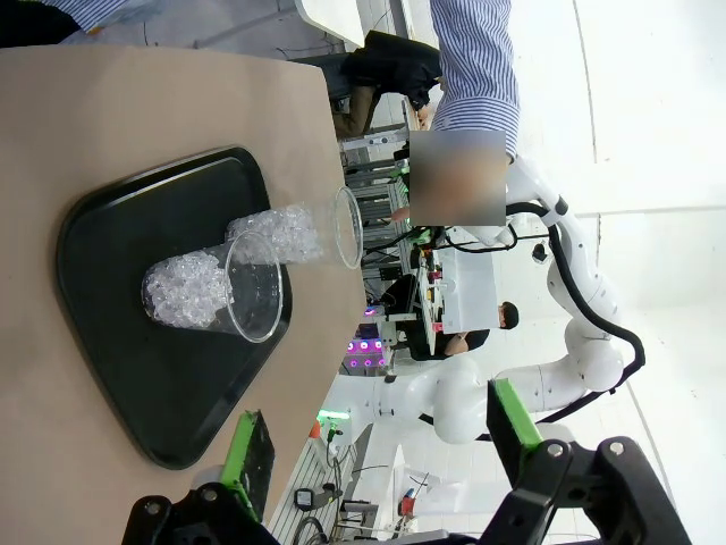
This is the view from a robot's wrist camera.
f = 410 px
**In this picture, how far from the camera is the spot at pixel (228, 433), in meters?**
The spot at pixel (228, 433) sits about 0.442 meters away.

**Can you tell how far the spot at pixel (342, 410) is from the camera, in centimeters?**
93.8 centimeters.

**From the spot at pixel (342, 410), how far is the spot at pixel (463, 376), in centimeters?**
My estimate is 29.4 centimeters.

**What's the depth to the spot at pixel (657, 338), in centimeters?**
About 335.7 centimeters from the camera.

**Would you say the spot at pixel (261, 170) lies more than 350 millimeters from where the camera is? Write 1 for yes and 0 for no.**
1

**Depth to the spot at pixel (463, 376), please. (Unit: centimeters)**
Its depth is about 90.0 centimeters.

